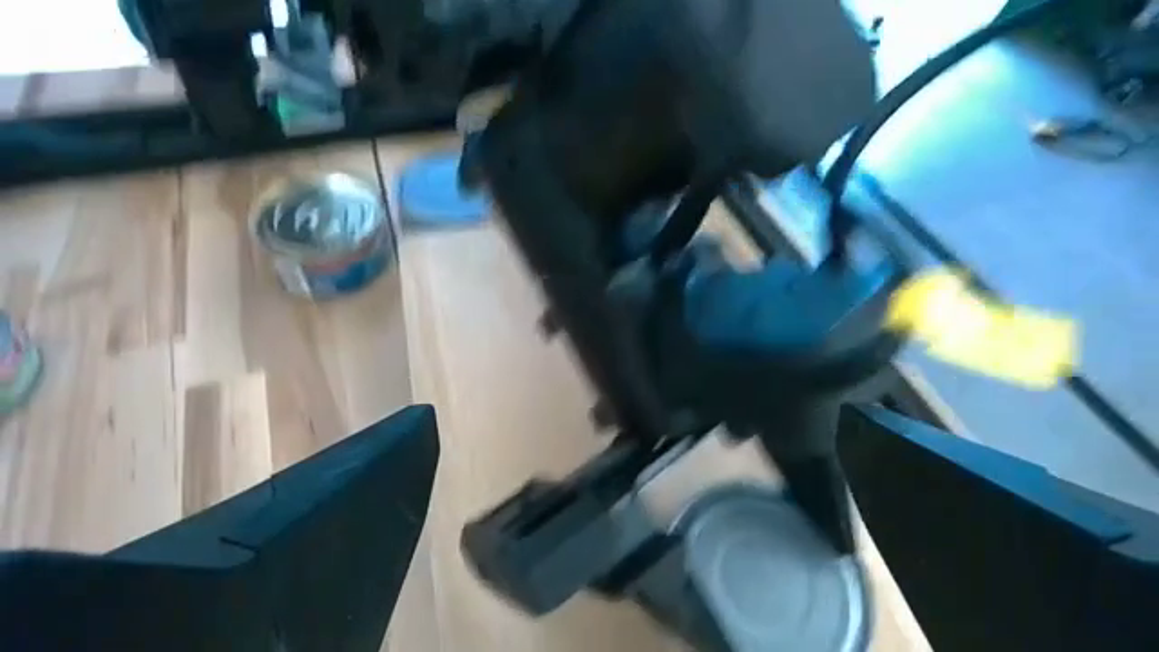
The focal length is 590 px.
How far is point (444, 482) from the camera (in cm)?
32.7
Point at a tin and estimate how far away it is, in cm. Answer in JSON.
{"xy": [323, 218], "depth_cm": 39.7}
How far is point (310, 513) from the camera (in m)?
0.067
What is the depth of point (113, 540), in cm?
29.1
